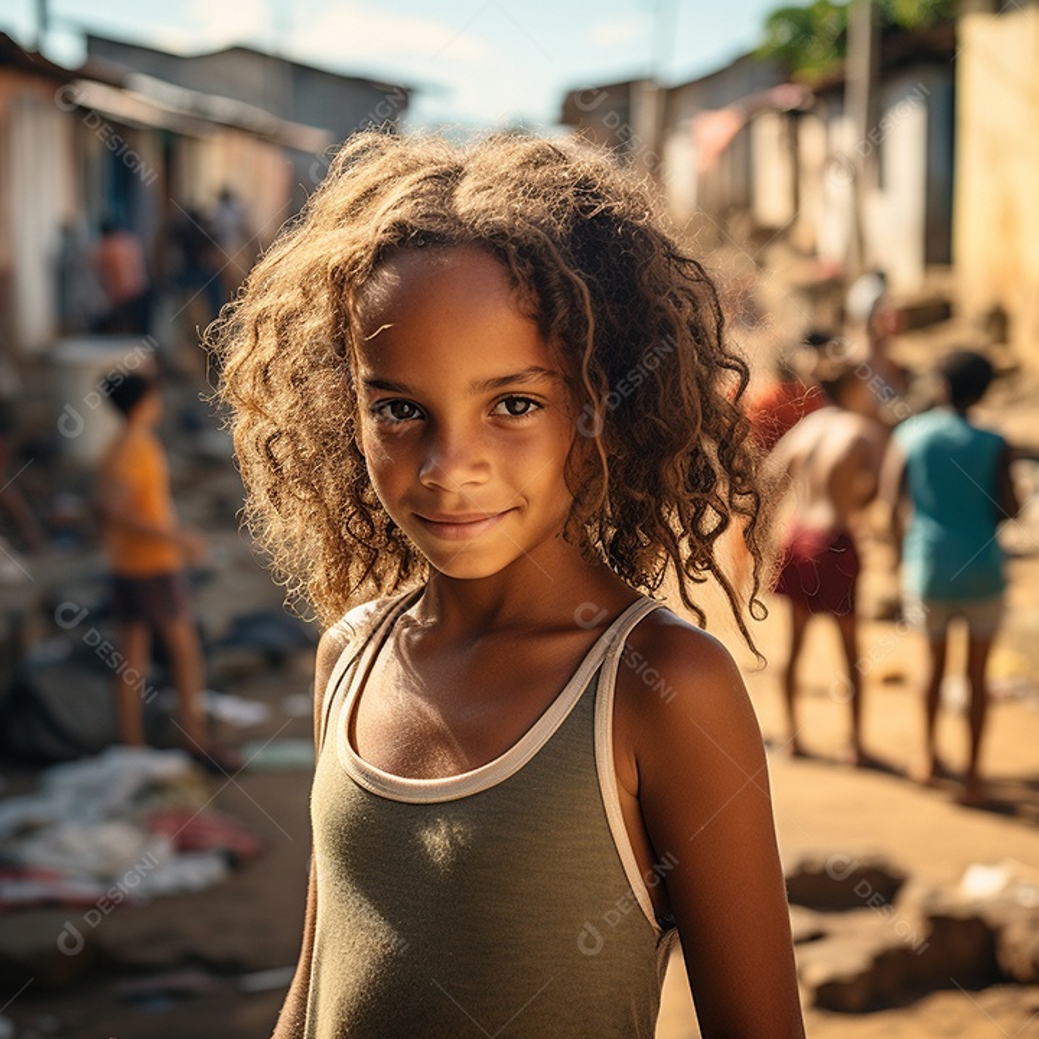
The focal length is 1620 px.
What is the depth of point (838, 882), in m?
5.156
